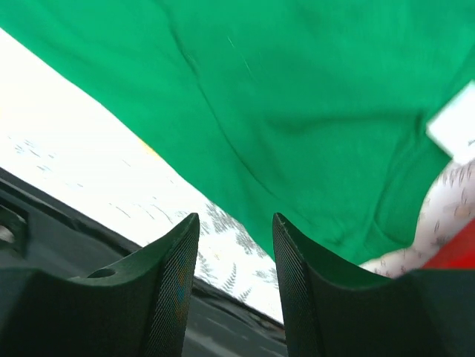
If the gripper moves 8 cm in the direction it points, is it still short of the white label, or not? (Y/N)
N
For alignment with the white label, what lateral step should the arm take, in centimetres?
right by 13.2
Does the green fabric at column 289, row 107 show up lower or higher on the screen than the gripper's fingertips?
higher
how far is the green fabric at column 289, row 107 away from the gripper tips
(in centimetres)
9.3
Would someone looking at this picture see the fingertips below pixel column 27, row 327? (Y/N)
N
